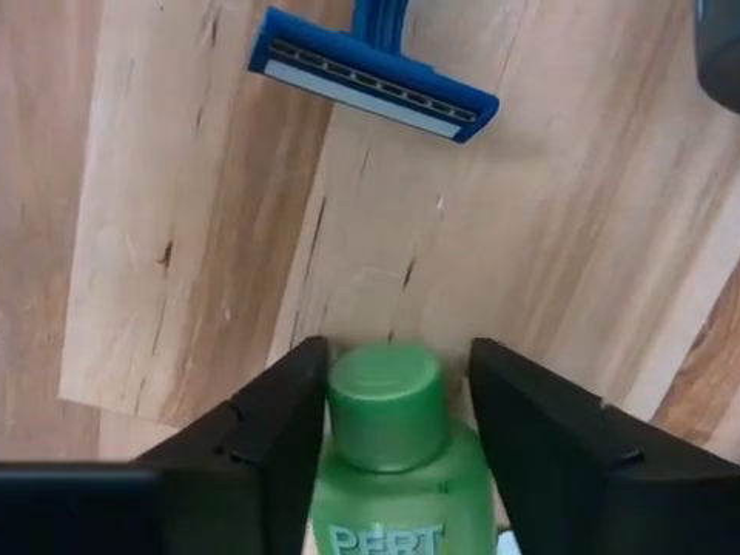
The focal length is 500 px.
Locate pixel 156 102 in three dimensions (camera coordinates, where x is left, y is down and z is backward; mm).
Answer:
(37, -30, -85)

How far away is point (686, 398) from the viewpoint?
0.352ft

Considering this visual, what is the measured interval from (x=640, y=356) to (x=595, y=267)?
2.3 cm

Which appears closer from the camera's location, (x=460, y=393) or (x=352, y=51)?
(x=352, y=51)

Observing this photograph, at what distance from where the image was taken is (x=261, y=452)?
0.06 metres

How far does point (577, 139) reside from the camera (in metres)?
0.09

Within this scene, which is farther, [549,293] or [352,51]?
[549,293]

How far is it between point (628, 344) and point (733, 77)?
54mm

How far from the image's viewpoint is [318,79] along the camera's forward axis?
7.6cm

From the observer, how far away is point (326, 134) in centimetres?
8.8

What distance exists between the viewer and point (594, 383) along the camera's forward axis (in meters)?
0.10

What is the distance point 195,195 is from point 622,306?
8.5cm

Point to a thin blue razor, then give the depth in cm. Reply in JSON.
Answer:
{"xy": [370, 85], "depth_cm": 7.7}

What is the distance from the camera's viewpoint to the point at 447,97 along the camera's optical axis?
79 millimetres

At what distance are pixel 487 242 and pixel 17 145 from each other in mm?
86

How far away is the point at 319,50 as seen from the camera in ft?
0.23

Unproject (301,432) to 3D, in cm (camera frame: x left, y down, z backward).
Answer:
(1.1, 2.4, -7.7)

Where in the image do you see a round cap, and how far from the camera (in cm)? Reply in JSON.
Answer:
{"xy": [387, 432], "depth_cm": 8.3}
